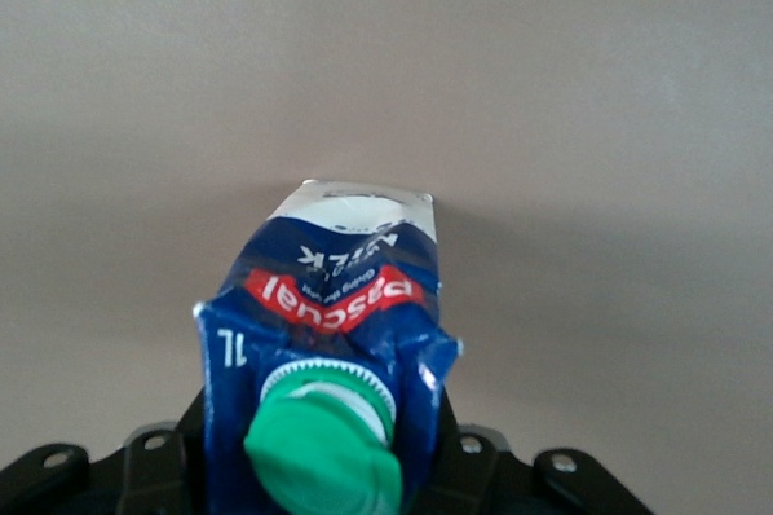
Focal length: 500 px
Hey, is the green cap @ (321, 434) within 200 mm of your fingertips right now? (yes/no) Yes
